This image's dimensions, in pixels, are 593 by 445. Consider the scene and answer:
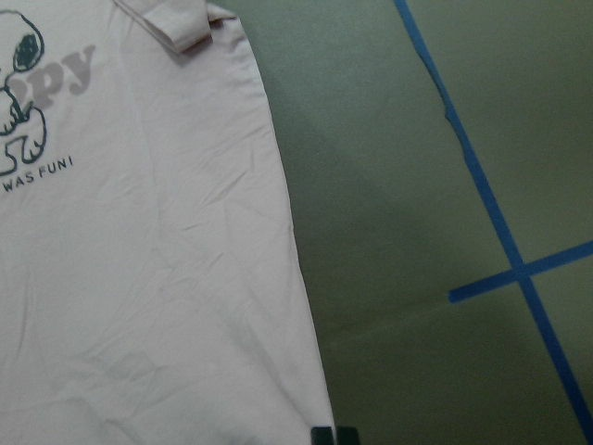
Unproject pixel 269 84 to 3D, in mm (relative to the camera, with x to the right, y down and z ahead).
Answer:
(-26, -123, 388)

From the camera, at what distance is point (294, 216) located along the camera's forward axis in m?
0.364

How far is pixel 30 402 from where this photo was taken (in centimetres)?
36.1

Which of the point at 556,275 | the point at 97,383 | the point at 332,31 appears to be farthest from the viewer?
the point at 332,31

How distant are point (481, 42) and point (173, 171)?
11.65 inches

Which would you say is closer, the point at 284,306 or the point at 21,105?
the point at 284,306

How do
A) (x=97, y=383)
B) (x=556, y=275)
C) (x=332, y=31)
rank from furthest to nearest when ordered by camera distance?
(x=332, y=31) → (x=97, y=383) → (x=556, y=275)

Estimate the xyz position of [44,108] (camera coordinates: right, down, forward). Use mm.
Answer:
(-247, -109, 416)

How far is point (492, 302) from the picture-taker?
33.4 centimetres

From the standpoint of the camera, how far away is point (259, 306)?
34.5cm

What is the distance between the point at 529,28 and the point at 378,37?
0.130 metres

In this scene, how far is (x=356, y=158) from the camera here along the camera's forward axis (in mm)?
369

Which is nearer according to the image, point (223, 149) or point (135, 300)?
point (135, 300)

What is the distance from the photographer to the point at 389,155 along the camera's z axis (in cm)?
36.6

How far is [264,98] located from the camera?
14.65 inches

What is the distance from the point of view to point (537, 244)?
338mm

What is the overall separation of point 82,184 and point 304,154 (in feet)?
0.686

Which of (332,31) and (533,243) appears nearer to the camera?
(533,243)

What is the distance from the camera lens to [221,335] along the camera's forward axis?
0.348 meters

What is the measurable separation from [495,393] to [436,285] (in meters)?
0.090

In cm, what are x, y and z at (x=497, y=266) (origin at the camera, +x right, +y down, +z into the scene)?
(15.8, 3.6, 33.9)

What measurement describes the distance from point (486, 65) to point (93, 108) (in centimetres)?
36.3

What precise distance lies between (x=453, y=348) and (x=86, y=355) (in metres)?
0.301
